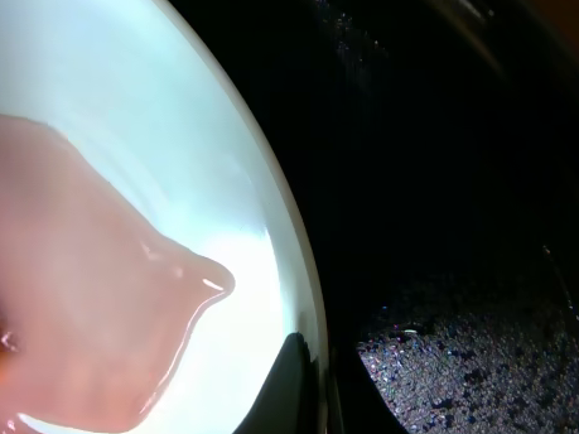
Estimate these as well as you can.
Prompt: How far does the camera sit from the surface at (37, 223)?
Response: roughly 10.5 cm

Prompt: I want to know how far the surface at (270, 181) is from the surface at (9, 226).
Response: roughly 7.3 cm

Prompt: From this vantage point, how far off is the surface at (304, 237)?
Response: roughly 8.7 cm

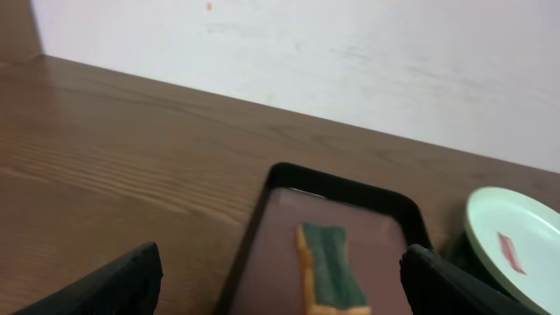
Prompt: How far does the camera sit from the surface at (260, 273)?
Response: roughly 27.0 cm

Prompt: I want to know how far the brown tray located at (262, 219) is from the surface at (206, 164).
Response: roughly 12.8 cm

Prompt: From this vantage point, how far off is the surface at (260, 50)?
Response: roughly 55.6 cm

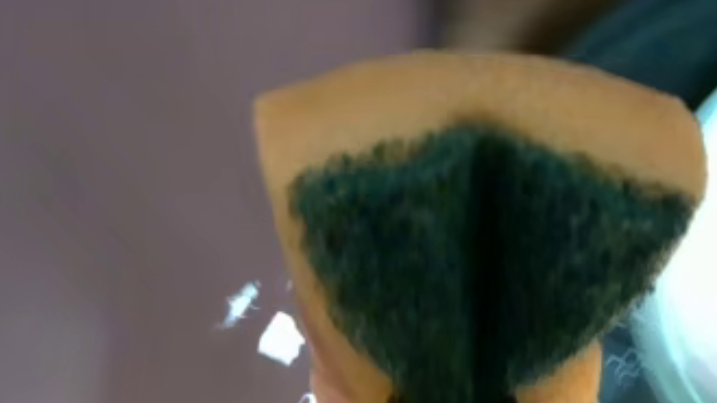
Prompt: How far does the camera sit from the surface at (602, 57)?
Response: roughly 24.1 cm

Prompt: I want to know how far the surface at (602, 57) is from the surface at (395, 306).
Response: roughly 19.2 cm

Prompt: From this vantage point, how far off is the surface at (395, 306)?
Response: roughly 7.9 cm

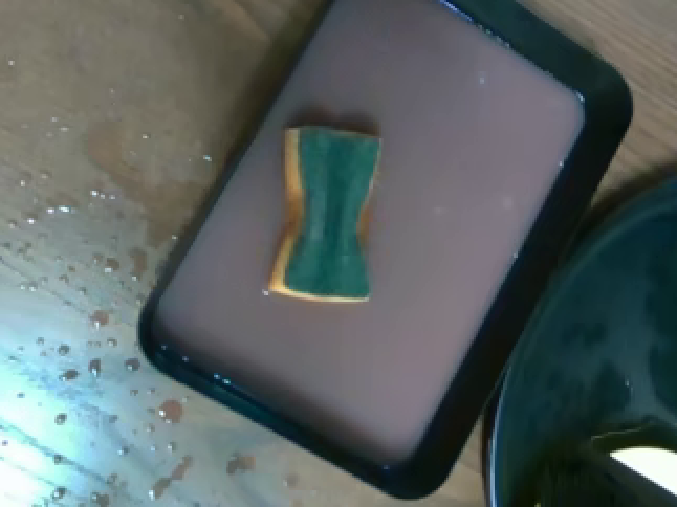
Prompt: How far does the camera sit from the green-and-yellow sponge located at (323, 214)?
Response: roughly 36.9 cm

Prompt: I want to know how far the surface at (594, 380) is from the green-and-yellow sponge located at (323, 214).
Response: roughly 20.6 cm

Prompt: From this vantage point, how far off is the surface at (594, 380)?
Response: roughly 44.3 cm

